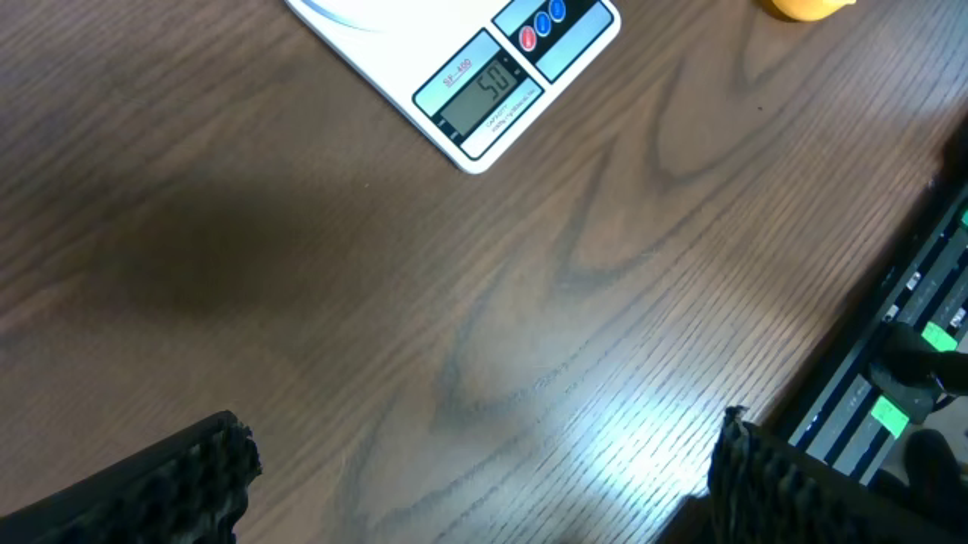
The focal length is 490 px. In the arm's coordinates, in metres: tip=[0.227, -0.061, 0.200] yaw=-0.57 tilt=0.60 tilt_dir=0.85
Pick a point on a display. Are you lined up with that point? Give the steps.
Display: pixel (486, 91)
Spot straight below the gripper: (450, 373)
Offset right in the picture ~ 0.018 m
Offset up in the picture ~ 0.174 m
Picture right, in the arm's axes = (cos(yaw), sin(yaw)) = (cos(-0.57), sin(-0.57)) = (0.842, -0.540)
Picture up, in the arm's axes = (-sin(yaw), cos(yaw)) = (0.540, 0.842)
Move = offset right * picture right + offset up * picture up = 0.018 * (0.842, -0.540) + 0.174 * (0.540, 0.842) = (0.109, 0.137) m
Target = tip + move = (0.227, -0.061) + (0.109, 0.137) = (0.336, 0.076) m
Length of the move = sqrt(0.109**2 + 0.137**2) = 0.175 m
Lined up (within 0.02 m)? 0.175 >= 0.02, so no
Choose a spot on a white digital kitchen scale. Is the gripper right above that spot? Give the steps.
White digital kitchen scale: pixel (472, 61)
Spot straight below the gripper: (450, 373)
Offset right in the picture ~ 0.010 m
Offset up in the picture ~ 0.193 m
Picture right, in the arm's axes = (cos(yaw), sin(yaw)) = (cos(-0.57), sin(-0.57)) = (0.842, -0.540)
Picture up, in the arm's axes = (-sin(yaw), cos(yaw)) = (0.540, 0.842)
Move = offset right * picture right + offset up * picture up = 0.010 * (0.842, -0.540) + 0.193 * (0.540, 0.842) = (0.113, 0.157) m
Target = tip + move = (0.227, -0.061) + (0.113, 0.157) = (0.340, 0.096) m
Length of the move = sqrt(0.113**2 + 0.157**2) = 0.193 m
Lined up (within 0.02 m)? 0.193 >= 0.02, so no
